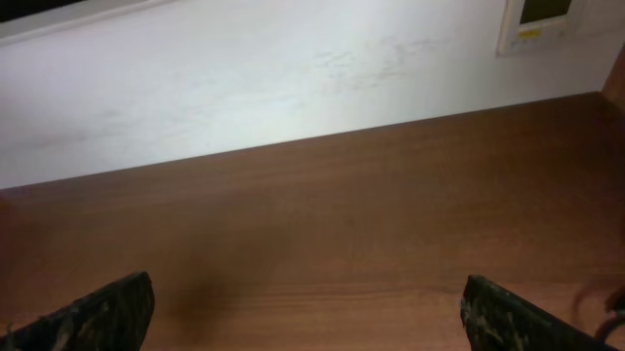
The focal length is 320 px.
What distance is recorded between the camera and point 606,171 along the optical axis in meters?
0.55

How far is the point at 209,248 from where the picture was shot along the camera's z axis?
62.6 cm

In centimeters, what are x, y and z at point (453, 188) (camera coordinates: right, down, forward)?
(27.2, 2.7, 59.7)

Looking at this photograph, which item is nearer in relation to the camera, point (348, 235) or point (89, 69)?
point (348, 235)

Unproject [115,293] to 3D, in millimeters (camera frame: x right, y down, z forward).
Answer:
(-48, 29, 77)

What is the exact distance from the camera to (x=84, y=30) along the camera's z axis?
61.3cm

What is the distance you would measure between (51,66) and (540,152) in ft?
3.33

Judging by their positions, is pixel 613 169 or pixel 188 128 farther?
pixel 188 128

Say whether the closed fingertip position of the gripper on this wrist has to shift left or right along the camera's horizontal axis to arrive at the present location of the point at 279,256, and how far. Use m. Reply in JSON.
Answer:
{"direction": "left", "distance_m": 0.054}

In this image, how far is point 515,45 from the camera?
61.5 centimetres

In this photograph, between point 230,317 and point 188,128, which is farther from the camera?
point 188,128

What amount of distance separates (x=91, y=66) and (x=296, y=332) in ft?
2.20

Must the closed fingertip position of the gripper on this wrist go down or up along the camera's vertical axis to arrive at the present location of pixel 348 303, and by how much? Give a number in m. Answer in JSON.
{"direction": "down", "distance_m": 0.166}

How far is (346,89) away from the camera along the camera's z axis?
27.53 inches

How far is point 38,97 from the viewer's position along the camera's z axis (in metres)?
0.72

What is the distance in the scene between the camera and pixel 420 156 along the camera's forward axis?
673mm

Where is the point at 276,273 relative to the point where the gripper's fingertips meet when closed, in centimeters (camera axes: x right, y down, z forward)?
(-5.7, 13.9, 46.0)

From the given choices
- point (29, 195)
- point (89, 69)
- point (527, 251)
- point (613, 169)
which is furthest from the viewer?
point (29, 195)

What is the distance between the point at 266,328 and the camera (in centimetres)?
49.4

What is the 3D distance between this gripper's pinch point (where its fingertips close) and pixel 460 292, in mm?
456

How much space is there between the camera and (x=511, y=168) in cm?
60.1

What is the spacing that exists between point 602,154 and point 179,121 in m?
0.88

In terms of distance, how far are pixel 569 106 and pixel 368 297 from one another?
1.997 ft

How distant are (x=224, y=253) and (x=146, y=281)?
54.6cm

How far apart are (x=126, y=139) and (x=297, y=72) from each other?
0.48 meters

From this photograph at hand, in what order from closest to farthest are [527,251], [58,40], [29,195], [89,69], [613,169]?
[527,251] < [613,169] < [58,40] < [89,69] < [29,195]

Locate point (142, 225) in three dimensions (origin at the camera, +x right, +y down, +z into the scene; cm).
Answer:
(-37.8, 11.5, 71.1)
